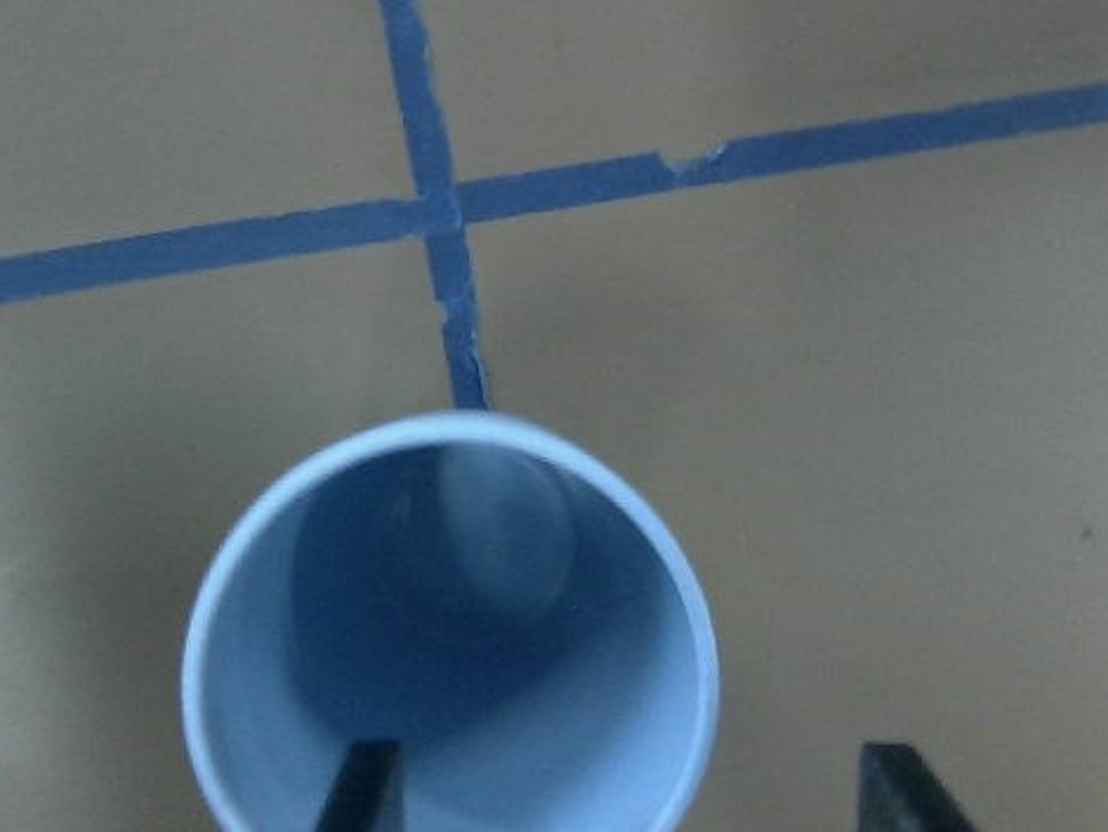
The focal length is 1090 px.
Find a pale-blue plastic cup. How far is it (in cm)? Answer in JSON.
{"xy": [453, 588], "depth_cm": 27.8}
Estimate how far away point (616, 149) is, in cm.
27.5
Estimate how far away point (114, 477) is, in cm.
27.4
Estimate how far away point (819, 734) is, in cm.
30.1
